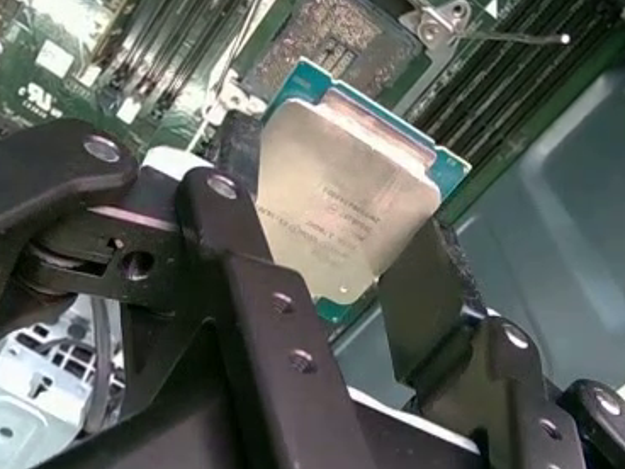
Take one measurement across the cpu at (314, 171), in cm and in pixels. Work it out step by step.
Actual size ≈ 4.3 cm
Opposite edges: (262, 127), (403, 247)
Size in the image = √((403 − 262)² + (247 − 127)²) = 185 px
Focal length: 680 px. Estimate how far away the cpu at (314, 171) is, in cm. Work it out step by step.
Distance = focal length × actual size ÷ size in the image = 680 × 4.3 ÷ 185 = 15.8 cm
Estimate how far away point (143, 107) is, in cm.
28.3
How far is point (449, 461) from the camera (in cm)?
8.7
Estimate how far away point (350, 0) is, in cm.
26.3
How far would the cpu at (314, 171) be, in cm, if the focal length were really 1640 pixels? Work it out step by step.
Distance = focal length × actual size ÷ size in the image = 1640 × 4.3 ÷ 185 = 38.1 cm
